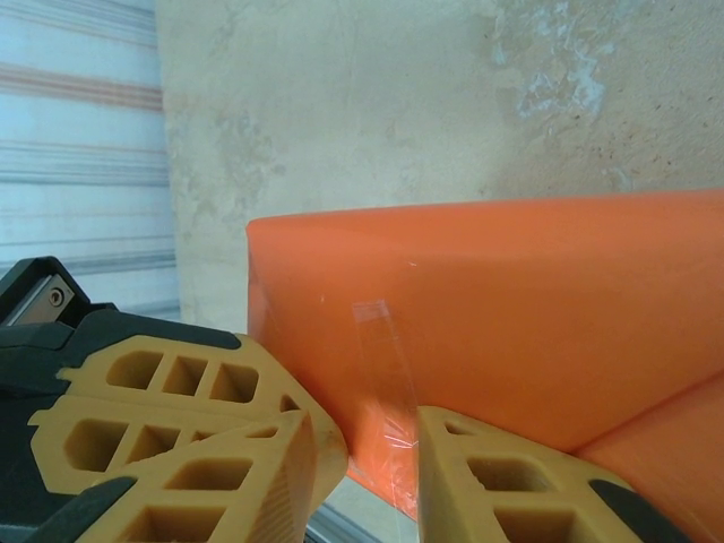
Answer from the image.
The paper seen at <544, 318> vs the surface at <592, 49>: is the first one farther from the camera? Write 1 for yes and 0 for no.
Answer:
0
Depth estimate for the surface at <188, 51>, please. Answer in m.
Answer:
0.516 metres.
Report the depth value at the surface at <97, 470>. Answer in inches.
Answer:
3.7 inches.
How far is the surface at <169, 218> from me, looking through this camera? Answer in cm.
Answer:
63.7 centimetres.
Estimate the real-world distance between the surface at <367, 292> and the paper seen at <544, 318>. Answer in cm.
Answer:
3.8 centimetres.
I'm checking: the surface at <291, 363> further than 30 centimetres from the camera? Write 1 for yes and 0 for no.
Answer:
0
